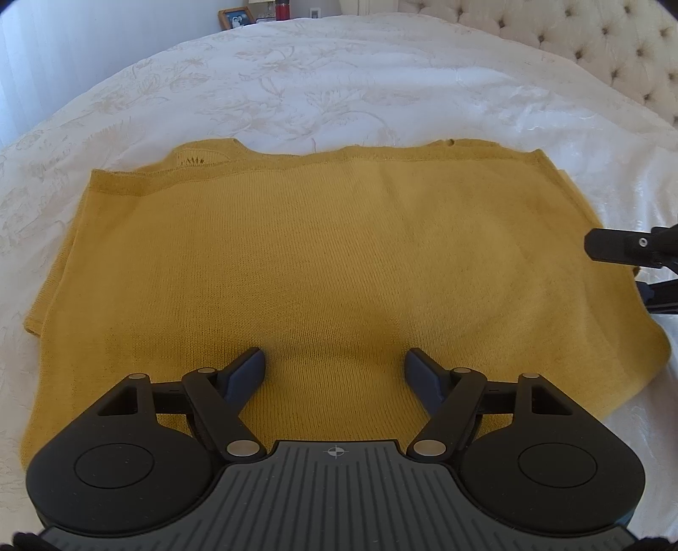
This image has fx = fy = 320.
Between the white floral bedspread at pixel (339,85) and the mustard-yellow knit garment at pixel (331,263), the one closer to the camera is the mustard-yellow knit garment.
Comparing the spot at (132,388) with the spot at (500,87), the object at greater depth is the spot at (500,87).
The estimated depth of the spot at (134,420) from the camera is 0.06 meters.
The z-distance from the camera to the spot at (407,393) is 0.13 meters.
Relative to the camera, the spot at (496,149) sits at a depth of 0.25 meters.
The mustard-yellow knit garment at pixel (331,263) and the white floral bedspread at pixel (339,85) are 0.27 meters apart.
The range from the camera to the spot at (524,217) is 0.20 meters.
